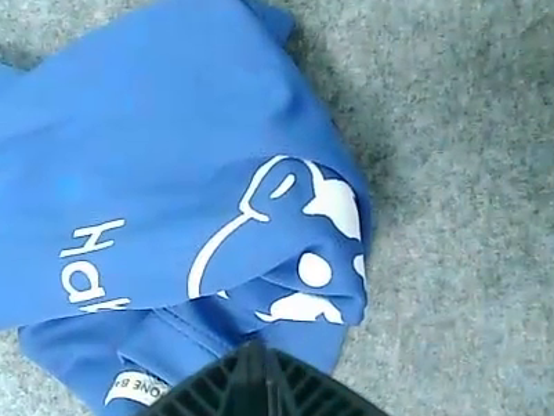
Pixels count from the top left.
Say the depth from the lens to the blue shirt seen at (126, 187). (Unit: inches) 8.5
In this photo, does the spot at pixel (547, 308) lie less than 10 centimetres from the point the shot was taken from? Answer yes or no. No
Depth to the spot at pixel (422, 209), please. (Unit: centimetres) 24.0
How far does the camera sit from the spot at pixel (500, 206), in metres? 0.235
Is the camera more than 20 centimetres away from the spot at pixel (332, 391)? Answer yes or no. No
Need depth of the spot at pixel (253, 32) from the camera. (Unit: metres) 0.210
